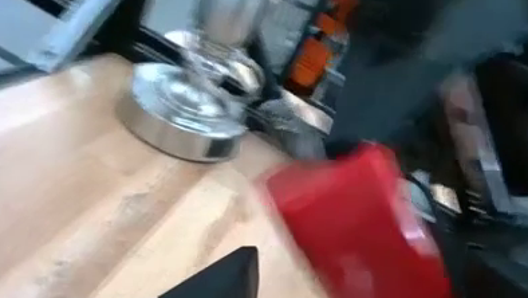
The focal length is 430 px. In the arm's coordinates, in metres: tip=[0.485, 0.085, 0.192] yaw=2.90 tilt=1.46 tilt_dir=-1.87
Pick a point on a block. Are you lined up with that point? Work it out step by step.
Block: at (375, 274)
Spot straight below the gripper: below the image
Error right in the image ~ -0.003 m
Error up in the image ~ -0.017 m, after correcting for the viewing angle (in raw pixels, the point is above the landing spot)
Image right, in the arm's axes = (cos(yaw), sin(yaw)) = (cos(2.90), sin(2.90)) = (-0.971, 0.239)
Image up, in the arm's axes = (-sin(yaw), cos(yaw)) = (-0.239, -0.971)
Move = error right * image right + error up * image up = -0.003 * (-0.971, 0.239) + (-0.017) * (-0.239, -0.971) = (0.007, 0.016) m
Goal = tip + move = (0.485, 0.085) + (0.007, 0.016) = (0.492, 0.101) m
Length of the move = sqrt(0.007**2 + 0.016**2) = 0.017 m
Lined up (within 0.02 m)? 0.017 < 0.02, so yes
